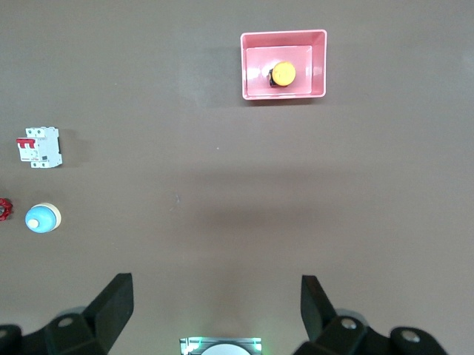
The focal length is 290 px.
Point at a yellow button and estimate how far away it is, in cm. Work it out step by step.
Position in the image: (284, 73)
Edge pixels: (275, 82), (292, 65)
Size in the image = √((292 - 275)² + (82 - 65)²) = 24 px
Physical size ≈ 4.0 cm
Distance = focal length × physical size / size in the image = 290 × 4.0 / 24 = 48.3 cm
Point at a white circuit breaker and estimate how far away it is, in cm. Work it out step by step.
Position in the image: (38, 148)
Edge pixels: (36, 127), (41, 167)
Size in the image = √((41 - 36)² + (167 - 127)²) = 40 px
Physical size ≈ 7.6 cm
Distance = focal length × physical size / size in the image = 290 × 7.6 / 40 = 55.1 cm
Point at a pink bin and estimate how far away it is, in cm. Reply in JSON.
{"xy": [264, 49], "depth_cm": 54.3}
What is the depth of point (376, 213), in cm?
61.4
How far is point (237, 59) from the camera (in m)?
0.552
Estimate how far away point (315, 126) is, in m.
0.577
